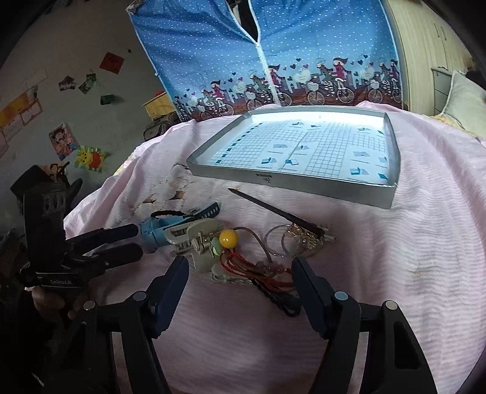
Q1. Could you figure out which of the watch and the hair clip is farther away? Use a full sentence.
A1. Between the hair clip and the watch, the one that lies farther from the camera is the watch.

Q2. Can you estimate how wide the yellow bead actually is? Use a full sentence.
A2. For the yellow bead, the width is 1.7cm.

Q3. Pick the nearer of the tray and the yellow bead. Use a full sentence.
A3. Of the yellow bead and the tray, the one nearer the lens is the yellow bead.

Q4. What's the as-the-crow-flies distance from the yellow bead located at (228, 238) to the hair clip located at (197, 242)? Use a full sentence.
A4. Measured in 3D, the distance from the yellow bead to the hair clip is 2.9cm.

